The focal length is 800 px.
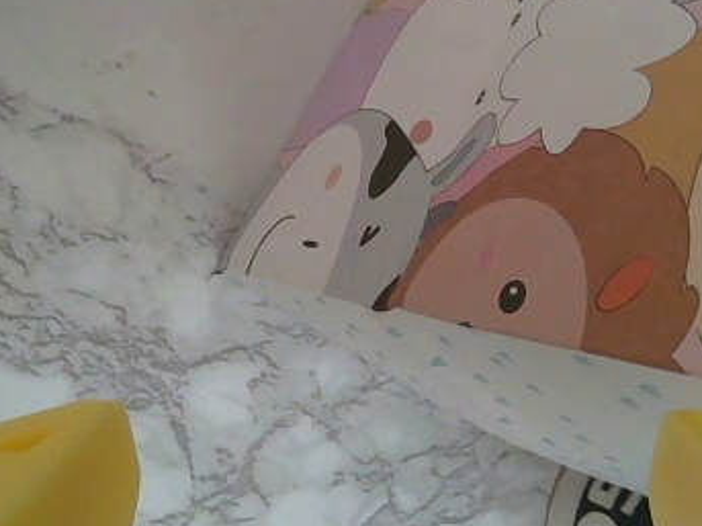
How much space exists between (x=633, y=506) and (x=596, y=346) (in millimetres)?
166

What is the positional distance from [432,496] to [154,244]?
118 millimetres

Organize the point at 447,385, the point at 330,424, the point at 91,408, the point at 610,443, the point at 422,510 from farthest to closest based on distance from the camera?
the point at 422,510 → the point at 330,424 → the point at 447,385 → the point at 610,443 → the point at 91,408

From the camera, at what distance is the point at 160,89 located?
173 millimetres

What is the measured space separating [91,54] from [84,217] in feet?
0.11

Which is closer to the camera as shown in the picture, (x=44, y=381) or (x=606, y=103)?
(x=606, y=103)

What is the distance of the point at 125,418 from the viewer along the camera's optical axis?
0.10 m

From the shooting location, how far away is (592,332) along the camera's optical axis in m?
0.11

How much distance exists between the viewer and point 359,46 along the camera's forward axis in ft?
0.64

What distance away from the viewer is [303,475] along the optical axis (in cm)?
21.1

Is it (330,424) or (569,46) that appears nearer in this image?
(569,46)

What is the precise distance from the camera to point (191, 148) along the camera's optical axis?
18.0 centimetres

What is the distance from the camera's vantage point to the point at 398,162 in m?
0.16

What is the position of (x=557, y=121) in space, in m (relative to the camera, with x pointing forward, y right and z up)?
(0.131, 0.035, 0.024)

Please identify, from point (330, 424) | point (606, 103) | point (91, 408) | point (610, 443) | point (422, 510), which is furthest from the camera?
point (422, 510)

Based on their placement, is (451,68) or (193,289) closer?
(451,68)

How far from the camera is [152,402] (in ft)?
0.60

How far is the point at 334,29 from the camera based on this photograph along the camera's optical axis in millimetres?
199

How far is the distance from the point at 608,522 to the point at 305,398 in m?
0.12

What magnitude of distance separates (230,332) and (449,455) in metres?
0.09

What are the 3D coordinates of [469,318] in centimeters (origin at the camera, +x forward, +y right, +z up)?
(12.7, 1.9, -0.9)

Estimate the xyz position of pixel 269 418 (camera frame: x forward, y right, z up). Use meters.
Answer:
(0.202, -0.020, -0.038)

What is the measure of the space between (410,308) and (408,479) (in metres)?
0.11
